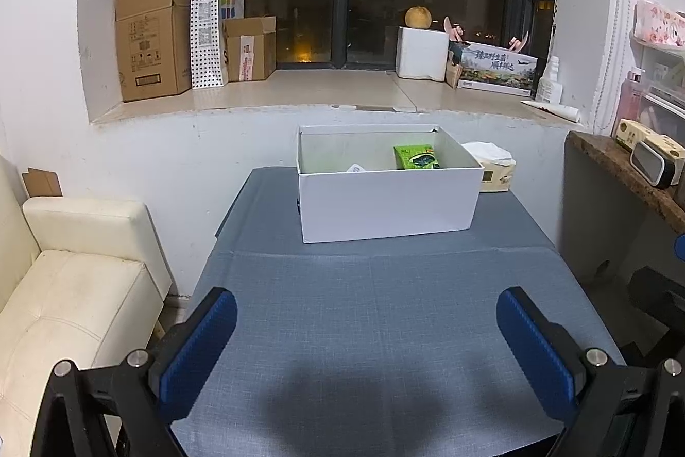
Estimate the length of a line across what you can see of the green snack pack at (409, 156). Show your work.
Actual size: about 8.1 cm
Opposite edges: (395, 157), (435, 156)
Size in the image = sqrt((435 - 395)^2 + (157 - 156)^2) = 40 px
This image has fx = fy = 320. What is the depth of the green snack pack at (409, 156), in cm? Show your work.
Depth = focal length * actual size / size in the image = 320 * 8.1 / 40 = 64.8 cm
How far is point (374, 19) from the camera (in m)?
1.092
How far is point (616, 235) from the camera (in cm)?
103.9
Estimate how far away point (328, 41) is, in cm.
111.9
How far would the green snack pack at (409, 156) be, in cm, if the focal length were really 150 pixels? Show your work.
Depth = focal length * actual size / size in the image = 150 * 8.1 / 40 = 30.4 cm
